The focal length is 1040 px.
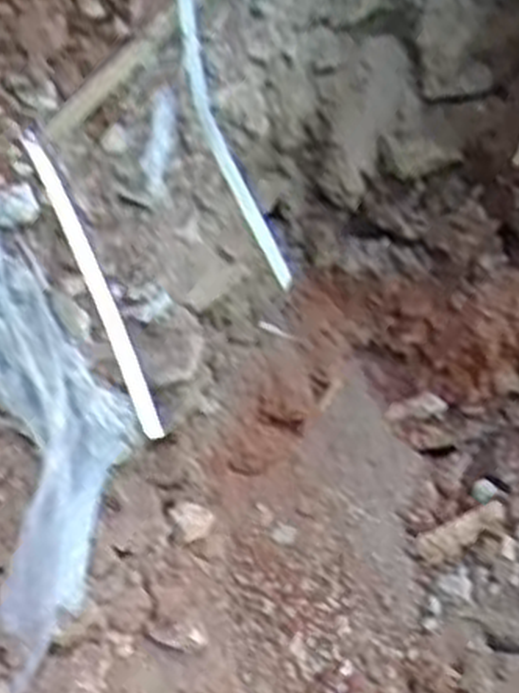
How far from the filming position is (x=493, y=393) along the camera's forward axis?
1.099 meters

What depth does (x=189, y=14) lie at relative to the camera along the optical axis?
836mm

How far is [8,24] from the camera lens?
2.539ft

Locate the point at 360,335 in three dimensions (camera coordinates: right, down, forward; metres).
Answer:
(0.103, -0.009, 1.101)

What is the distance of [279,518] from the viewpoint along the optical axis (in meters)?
1.048

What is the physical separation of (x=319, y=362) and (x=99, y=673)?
403mm

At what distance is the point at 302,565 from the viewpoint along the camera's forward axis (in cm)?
104.8

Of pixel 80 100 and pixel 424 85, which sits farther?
pixel 424 85

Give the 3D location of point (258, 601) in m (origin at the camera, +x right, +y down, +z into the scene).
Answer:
(0.000, 0.254, 1.017)

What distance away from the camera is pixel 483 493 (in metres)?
1.130

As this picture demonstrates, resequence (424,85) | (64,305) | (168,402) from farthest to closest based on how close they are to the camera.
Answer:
(424,85), (168,402), (64,305)

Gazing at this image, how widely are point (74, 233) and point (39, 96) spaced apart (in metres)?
0.113

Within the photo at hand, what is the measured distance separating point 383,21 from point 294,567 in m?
0.520

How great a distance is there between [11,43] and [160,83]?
0.126 m

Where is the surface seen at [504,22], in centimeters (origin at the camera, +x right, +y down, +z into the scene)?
(19.6, -25.9, 90.4)

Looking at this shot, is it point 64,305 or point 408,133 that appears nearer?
point 64,305

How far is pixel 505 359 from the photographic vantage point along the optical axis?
1078mm

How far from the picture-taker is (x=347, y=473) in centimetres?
109.7

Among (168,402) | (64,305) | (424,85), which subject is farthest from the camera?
(424,85)

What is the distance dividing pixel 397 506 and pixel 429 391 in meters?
0.124

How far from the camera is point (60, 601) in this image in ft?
2.690

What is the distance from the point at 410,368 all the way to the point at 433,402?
0.155ft
